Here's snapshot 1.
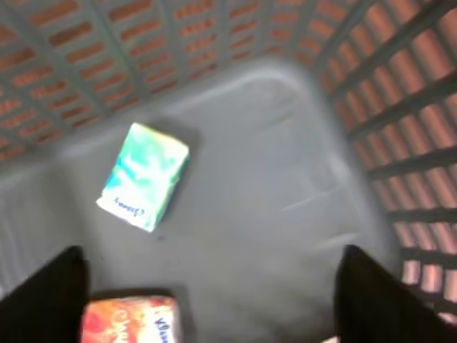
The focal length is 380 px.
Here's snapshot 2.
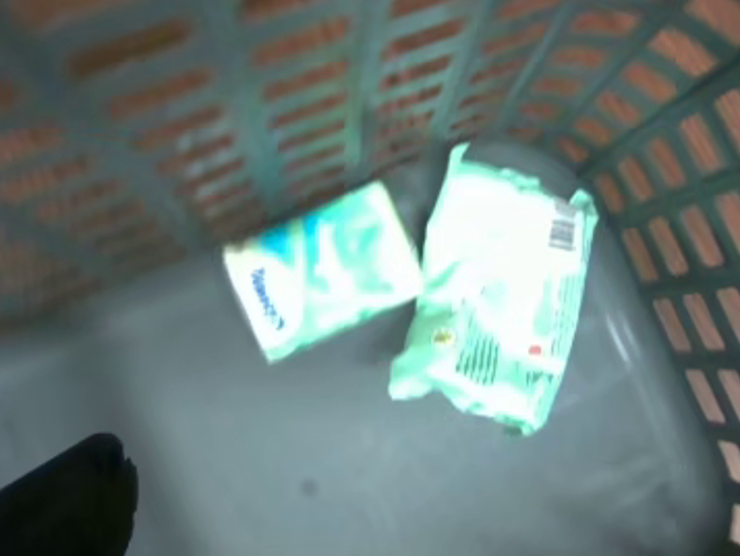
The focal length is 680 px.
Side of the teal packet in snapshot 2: right.
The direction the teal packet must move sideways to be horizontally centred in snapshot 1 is right.
